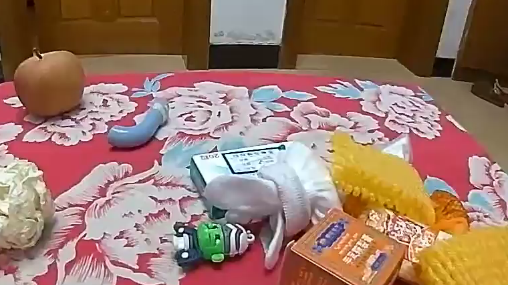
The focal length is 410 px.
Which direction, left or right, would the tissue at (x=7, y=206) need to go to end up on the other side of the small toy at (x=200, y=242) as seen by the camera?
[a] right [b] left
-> [a]
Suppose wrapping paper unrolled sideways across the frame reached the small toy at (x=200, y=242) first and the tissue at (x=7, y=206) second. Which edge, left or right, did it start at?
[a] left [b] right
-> [b]
